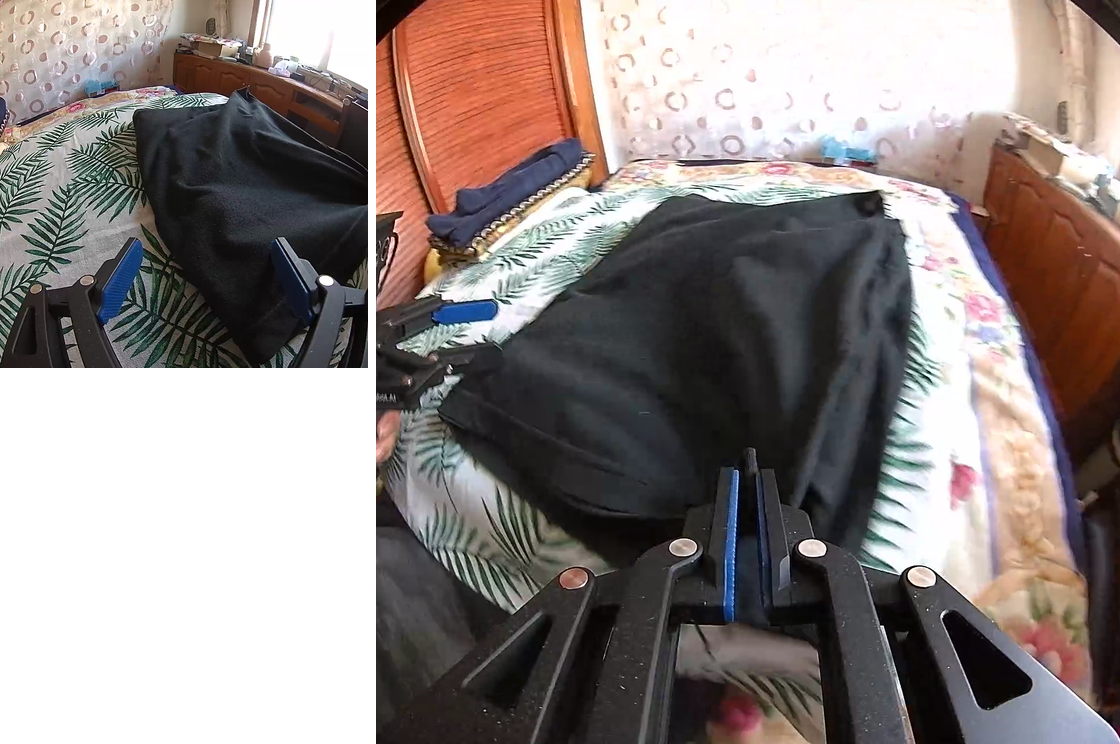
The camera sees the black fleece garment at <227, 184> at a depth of 182 millimetres.
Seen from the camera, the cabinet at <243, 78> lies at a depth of 1316 millimetres.
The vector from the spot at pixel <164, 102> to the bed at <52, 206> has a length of 305 millimetres.
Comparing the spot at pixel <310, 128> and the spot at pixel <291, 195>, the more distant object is the spot at pixel <310, 128>.
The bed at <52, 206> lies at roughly 174 millimetres from the camera.
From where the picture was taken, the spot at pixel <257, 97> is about 1281 millimetres away.
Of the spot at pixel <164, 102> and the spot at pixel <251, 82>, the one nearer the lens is the spot at pixel <164, 102>.
